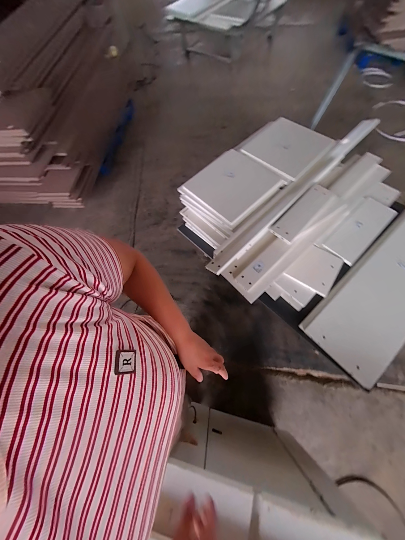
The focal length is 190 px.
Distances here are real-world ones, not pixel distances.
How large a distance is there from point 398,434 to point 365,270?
1.048 meters

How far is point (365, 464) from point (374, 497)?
1.485 feet

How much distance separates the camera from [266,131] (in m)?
1.180

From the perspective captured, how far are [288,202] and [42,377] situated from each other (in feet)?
3.656

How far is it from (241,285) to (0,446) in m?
0.818

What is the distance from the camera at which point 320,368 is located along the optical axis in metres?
1.333

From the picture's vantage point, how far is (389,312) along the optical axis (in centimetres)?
91.6

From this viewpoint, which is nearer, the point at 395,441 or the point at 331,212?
the point at 331,212

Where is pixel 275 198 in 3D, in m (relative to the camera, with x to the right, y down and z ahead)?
(0.399, -0.390, 1.057)

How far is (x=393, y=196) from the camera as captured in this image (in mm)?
1150

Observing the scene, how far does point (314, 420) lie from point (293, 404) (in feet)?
0.497

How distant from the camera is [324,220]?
3.202 ft

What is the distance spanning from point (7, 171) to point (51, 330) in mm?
2345

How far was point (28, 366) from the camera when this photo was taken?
0.501 feet

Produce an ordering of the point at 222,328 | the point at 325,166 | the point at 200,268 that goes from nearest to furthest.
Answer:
the point at 325,166, the point at 222,328, the point at 200,268

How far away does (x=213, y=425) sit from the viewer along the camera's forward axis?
2.928 ft

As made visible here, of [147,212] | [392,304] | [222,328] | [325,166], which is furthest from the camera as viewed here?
[147,212]

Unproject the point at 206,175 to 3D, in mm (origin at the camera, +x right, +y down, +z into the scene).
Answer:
(22, -539, 1104)

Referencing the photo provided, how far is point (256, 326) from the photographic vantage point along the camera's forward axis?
1442 mm

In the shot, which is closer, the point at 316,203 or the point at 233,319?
the point at 316,203

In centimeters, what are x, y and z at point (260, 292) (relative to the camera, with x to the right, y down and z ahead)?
(26.7, 10.2, 89.0)

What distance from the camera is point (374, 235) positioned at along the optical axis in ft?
3.634

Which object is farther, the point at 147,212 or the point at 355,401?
the point at 147,212
